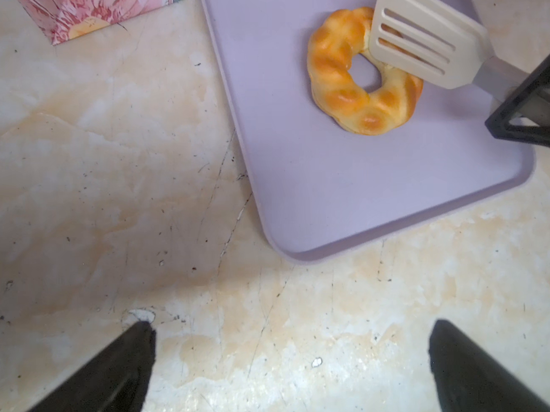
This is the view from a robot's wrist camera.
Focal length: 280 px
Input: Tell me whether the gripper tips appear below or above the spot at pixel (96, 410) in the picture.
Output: The gripper tips appear above the spot at pixel (96, 410) in the picture.
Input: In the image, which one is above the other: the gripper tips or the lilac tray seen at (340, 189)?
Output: The lilac tray seen at (340, 189) appears above the gripper tips in the image.
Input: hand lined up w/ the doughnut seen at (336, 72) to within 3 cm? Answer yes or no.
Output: no
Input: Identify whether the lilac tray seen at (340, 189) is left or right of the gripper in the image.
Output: Confirmed: right.
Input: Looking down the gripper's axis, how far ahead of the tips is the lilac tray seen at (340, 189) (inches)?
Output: Around 5.7 in forward.
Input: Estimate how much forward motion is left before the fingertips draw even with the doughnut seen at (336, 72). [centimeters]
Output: That'd be 17.4 cm.
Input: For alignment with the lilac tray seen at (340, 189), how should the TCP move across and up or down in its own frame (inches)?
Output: Go 1.7 in right and 1.1 in down.
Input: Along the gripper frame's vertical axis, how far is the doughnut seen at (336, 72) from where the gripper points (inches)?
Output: Move 2.2 in up.
